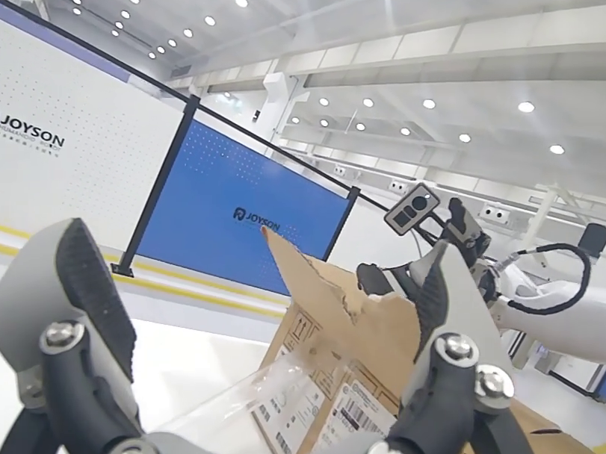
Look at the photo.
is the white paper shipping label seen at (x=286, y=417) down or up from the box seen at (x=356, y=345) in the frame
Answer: Down
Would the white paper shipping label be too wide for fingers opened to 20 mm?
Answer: Yep
